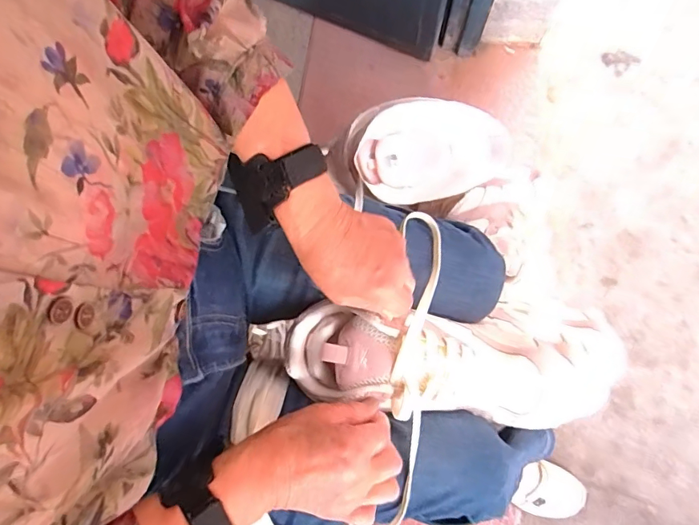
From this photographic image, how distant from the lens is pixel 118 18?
19.6 cm

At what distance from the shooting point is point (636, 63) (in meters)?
1.041

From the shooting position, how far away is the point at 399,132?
0.702 meters

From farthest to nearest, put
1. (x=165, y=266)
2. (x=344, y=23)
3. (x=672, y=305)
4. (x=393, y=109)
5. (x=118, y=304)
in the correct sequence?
(x=344, y=23) > (x=672, y=305) > (x=393, y=109) > (x=165, y=266) > (x=118, y=304)

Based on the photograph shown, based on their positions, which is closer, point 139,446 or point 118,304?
point 118,304

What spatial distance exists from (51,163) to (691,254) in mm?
1095

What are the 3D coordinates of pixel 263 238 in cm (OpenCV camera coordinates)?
(-8.3, -2.3, 42.8)

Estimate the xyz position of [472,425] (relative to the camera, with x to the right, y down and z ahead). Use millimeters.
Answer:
(110, 147, 418)

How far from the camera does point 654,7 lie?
1080 mm

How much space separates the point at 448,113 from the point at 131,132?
21.92 inches

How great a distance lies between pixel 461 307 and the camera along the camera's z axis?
17.08 inches

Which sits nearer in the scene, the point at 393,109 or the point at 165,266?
the point at 165,266

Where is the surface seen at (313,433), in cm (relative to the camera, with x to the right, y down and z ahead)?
(-2.6, 12.3, 32.5)

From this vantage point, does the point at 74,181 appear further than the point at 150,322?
No

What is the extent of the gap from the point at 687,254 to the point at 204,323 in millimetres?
980

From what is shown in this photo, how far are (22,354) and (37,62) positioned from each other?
113mm

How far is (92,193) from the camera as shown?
0.632ft

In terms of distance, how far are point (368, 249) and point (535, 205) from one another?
0.459 meters

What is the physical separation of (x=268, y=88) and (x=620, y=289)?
0.849m

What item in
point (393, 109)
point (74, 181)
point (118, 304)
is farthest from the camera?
point (393, 109)

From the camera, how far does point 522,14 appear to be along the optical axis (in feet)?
3.040

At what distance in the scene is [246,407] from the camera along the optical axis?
0.404 meters

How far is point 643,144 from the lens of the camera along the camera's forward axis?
992 millimetres
